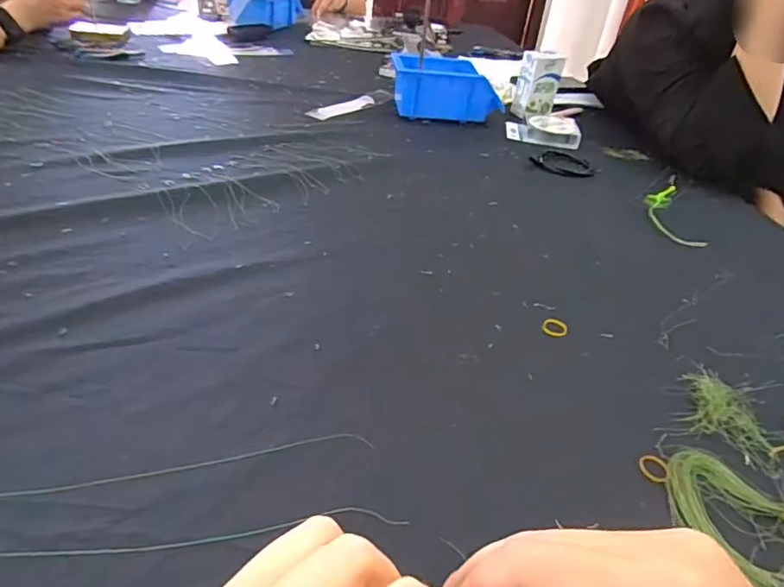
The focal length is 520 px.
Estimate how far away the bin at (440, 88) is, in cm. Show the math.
Edge pixels: (394, 99), (504, 106)
Physical span ≈ 18.7 cm
Span in the image = √((504 − 394)² + (106 − 99)²) = 110 px
Depth = focal length × physical span / span in the image = 520 × 18.7 / 110 = 88.4 cm
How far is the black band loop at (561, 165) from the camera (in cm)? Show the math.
Edge pixels: (530, 156), (593, 175)
Physical span ≈ 9.6 cm
Span in the image = √((593 − 530)² + (175 − 156)²) = 66 px
Depth = focal length × physical span / span in the image = 520 × 9.6 / 66 = 75.6 cm
